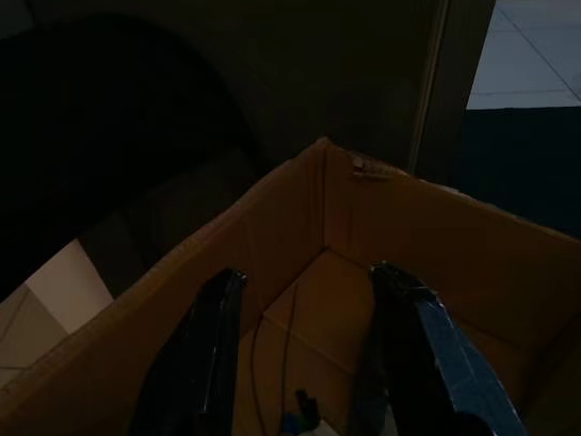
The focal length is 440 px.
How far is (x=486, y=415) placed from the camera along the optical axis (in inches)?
2.48

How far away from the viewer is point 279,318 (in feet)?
1.635

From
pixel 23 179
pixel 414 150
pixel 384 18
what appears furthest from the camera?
pixel 414 150

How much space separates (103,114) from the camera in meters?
0.405

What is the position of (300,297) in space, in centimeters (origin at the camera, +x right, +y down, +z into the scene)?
(1.1, 9.5, 51.7)

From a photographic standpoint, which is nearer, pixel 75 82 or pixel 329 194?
pixel 75 82

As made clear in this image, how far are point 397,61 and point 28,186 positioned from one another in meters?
0.414

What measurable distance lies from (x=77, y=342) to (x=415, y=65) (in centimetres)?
46.0

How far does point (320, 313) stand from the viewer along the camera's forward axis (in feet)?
1.652

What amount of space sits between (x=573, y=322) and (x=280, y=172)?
0.986ft

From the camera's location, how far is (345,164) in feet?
1.522

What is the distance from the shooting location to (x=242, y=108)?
0.567 m

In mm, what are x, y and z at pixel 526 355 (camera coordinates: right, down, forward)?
(243, 142, 452)

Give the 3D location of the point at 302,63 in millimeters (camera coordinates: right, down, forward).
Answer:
(14, -185, 525)

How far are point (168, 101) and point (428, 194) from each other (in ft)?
0.917

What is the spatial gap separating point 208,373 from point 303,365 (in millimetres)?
416

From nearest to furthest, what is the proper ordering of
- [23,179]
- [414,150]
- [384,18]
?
[23,179] < [384,18] < [414,150]

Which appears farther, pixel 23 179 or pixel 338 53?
pixel 338 53

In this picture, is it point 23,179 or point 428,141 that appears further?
point 428,141

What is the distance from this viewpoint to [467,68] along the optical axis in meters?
0.525

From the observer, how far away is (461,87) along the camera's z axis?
1.778 feet

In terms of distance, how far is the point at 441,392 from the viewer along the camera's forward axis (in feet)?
0.222

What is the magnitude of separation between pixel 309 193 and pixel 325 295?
129 mm
